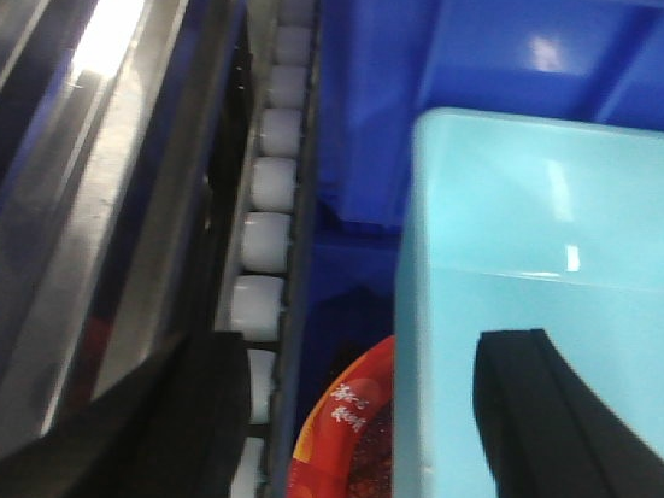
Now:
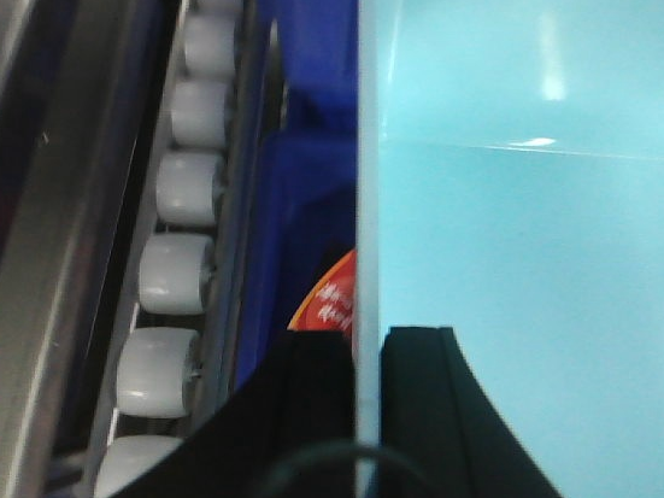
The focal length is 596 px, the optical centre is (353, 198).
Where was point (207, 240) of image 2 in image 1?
[275, 357]
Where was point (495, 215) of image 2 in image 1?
hidden
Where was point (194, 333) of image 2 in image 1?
[263, 444]
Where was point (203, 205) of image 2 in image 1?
[271, 325]
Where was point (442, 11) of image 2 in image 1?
[486, 174]
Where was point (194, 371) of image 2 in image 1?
[262, 481]
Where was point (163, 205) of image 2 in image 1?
[236, 324]
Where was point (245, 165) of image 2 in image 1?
[304, 287]
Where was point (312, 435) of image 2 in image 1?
on the gripper
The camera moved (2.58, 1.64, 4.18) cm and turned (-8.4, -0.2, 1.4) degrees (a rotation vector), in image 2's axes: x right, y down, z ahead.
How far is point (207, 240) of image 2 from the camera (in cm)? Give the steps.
In image 1: (275, 357)
Lens distortion: small
With the camera's turn undone = (275, 357) rotated by (8.4, 0.2, -1.4) degrees = (282, 268)
Parallax in x = 282 - 207 = 75 px
Pixels from centre = 282 - 353 = -71 px
Depth = (focal length · move right - pixels from centre · move ahead) / parallax = (596 · 2.58 - (-71) · 4.18) / 75 = (1537.68 - (-296.78)) / 75 = 1834.46 / 75 = 24.5 cm
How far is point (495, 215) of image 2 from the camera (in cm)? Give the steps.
In image 1: hidden, so can't triangulate
Depth ≈ 23.0 cm
